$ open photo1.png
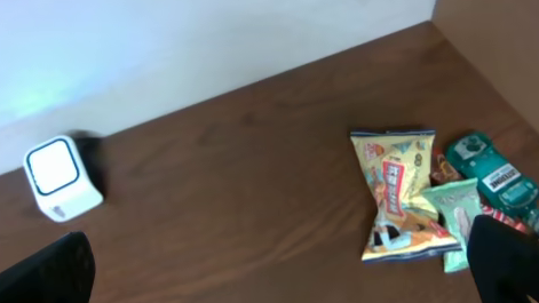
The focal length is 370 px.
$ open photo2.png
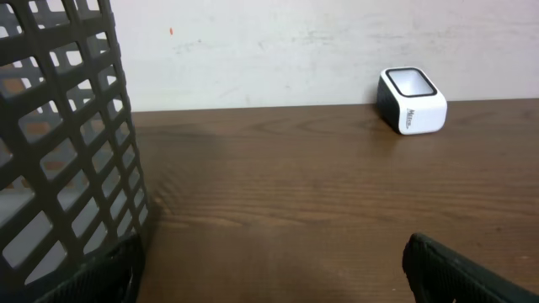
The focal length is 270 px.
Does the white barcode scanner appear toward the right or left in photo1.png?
Left.
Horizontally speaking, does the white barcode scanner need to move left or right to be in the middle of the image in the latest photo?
Left.
